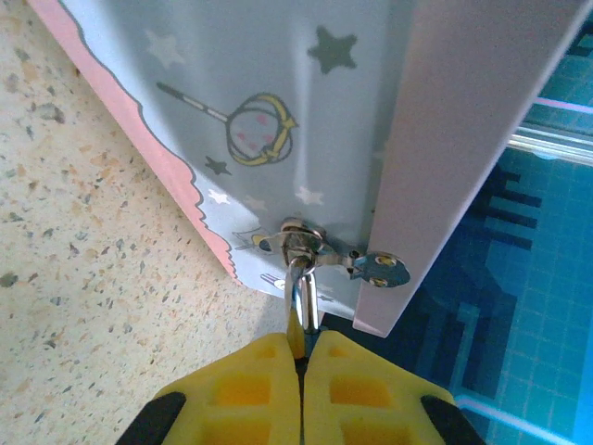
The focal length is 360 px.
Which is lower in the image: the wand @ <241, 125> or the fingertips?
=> The fingertips are lower in the image.
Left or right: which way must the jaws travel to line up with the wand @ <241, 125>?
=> Left for the wand @ <241, 125>.
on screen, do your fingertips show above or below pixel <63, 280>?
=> In the camera image, the fingertips are below pixel <63, 280>.
